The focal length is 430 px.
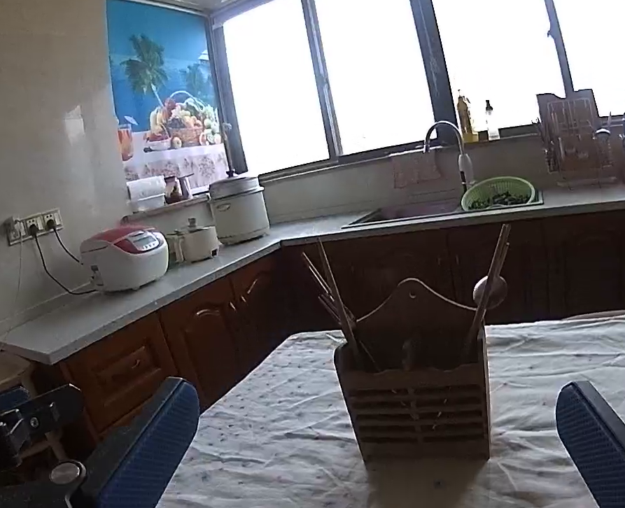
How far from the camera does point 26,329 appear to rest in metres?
1.211

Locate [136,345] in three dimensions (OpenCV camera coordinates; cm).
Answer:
(-52.7, 26.5, 118.6)

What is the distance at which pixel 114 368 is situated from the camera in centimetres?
110.4

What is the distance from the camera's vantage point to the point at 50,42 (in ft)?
4.729

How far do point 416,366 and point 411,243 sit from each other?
3.996ft

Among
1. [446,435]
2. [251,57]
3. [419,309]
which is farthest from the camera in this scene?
[251,57]

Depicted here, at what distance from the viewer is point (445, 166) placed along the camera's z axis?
196.6cm

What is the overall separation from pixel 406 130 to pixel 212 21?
1531 mm

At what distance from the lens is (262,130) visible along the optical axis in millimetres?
2660

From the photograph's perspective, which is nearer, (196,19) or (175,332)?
(175,332)

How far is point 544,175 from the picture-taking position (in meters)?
1.717

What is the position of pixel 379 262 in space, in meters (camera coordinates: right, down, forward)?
(0.260, 0.031, 1.661)

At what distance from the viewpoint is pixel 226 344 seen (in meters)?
1.521

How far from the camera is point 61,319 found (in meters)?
1.255

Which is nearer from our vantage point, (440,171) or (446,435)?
(446,435)

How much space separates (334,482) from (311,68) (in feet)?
7.860

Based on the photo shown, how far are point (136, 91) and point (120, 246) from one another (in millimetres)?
1099

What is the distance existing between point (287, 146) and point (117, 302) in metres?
1.594

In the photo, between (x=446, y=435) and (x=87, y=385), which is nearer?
(x=446, y=435)

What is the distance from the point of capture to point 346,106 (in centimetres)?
237.4

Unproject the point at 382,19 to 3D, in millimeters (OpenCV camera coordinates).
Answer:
(352, -1313, 2132)

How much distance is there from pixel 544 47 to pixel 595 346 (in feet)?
6.156

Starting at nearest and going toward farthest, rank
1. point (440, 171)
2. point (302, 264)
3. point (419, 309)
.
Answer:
point (419, 309)
point (302, 264)
point (440, 171)
